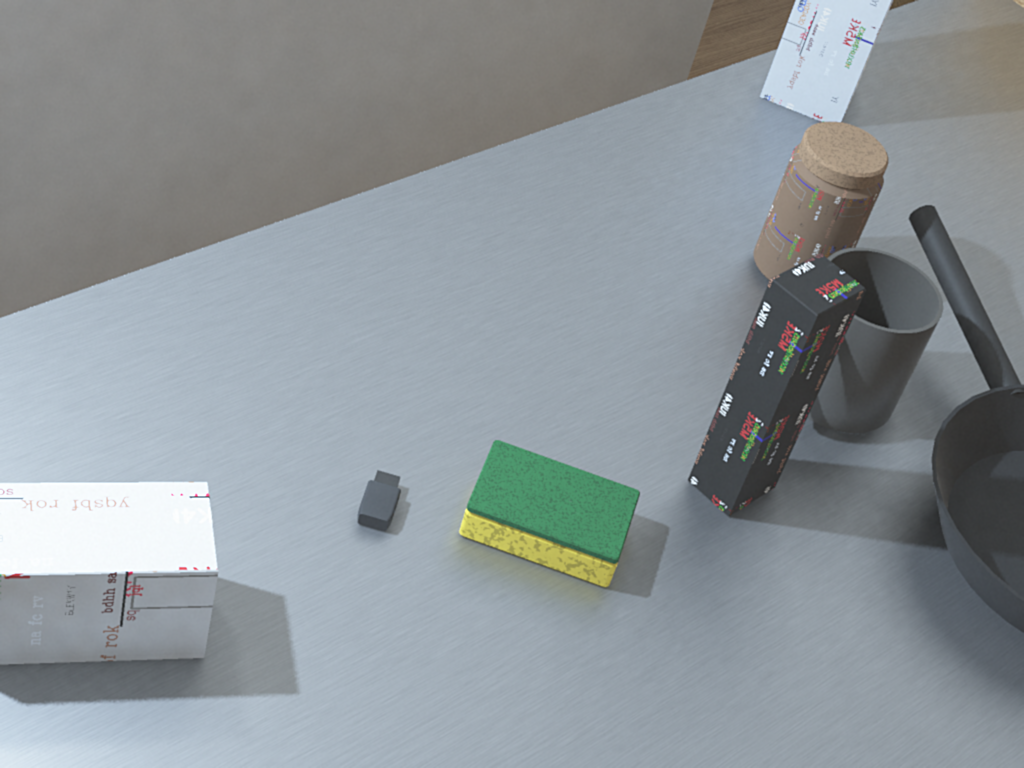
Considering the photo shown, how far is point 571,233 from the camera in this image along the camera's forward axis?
1414 mm

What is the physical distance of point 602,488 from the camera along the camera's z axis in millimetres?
1185

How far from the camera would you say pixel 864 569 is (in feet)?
4.02

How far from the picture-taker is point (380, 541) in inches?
45.35

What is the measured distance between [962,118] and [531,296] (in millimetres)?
521

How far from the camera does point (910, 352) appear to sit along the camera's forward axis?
1273 mm

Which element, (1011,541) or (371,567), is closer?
(371,567)

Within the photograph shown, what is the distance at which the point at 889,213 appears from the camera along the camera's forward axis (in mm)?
1524

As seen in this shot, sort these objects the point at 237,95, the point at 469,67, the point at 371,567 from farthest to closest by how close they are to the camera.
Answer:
1. the point at 469,67
2. the point at 237,95
3. the point at 371,567

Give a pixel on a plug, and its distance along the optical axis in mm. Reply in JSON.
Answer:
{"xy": [379, 501], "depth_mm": 1159}

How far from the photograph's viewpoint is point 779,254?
140.0 centimetres

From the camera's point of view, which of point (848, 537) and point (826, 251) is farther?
point (826, 251)

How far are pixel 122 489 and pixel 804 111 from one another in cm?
79.1

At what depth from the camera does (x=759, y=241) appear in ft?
4.67

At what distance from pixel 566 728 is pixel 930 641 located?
10.40 inches

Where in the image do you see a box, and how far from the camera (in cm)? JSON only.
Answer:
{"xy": [775, 382], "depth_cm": 115.5}

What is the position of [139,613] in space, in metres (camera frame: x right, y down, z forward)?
(-0.204, 0.126, 1.019)

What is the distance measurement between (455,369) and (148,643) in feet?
1.08

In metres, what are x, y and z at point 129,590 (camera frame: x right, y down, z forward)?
(-0.207, 0.112, 1.004)
